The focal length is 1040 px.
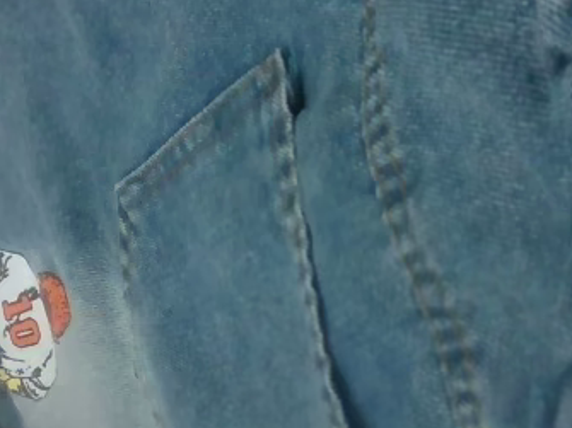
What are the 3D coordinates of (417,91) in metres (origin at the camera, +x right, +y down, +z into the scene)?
(0.020, -0.019, 0.159)

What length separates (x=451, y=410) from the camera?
0.177 metres

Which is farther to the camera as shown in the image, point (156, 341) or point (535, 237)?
point (156, 341)

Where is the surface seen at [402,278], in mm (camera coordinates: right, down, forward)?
(20, 11, 178)

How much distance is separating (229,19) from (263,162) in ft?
0.096

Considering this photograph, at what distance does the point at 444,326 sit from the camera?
17.4 cm

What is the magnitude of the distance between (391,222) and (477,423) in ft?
0.120

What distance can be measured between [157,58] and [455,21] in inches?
4.16

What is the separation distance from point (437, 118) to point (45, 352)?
25.8 centimetres

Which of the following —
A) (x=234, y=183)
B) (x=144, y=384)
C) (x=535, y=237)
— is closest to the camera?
(x=535, y=237)

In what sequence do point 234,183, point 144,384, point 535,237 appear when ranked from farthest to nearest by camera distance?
point 144,384 → point 234,183 → point 535,237

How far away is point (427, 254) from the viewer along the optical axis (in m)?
0.170

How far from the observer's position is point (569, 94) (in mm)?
134

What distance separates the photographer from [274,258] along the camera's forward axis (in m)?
0.215

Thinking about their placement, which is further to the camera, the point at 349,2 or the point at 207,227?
the point at 207,227

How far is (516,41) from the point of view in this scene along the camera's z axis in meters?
0.139

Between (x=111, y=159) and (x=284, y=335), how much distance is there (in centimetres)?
8.4

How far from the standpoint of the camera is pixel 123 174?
0.900ft

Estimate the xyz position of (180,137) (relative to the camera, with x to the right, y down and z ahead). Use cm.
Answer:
(-2.4, -1.8, 23.9)

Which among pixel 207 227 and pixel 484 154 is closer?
pixel 484 154

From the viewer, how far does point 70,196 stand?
314 millimetres

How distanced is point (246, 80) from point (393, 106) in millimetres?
49

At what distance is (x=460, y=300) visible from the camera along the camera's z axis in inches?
6.62
